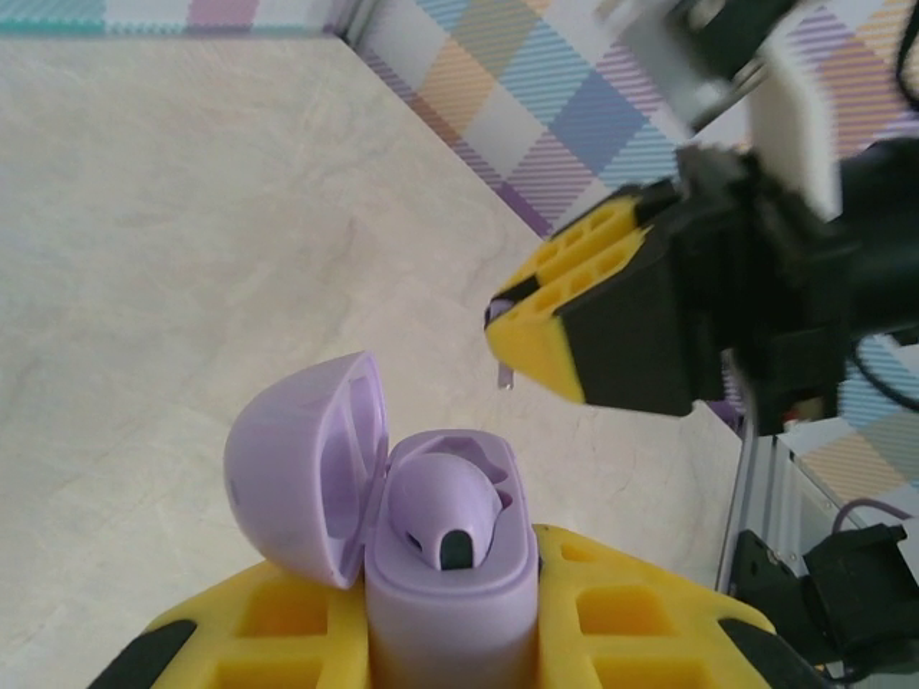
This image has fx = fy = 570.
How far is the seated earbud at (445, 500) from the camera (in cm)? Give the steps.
Real size: about 1.3 cm
Edges: (445, 454), (445, 569)
Size in pixels = 569 - 454 = 115 px
Distance from the camera = focal length * real size / size in pixels = 570 * 1.3 / 115 = 6.4 cm
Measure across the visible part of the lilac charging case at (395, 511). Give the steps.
Real size: about 4.5 cm
Edges: (278, 382), (533, 663)
Size in pixels = sqrt((533 - 278)^2 + (663 - 382)^2) = 379 px
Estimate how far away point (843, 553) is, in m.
0.408
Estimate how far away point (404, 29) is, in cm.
74.8
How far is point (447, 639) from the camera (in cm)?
5.6
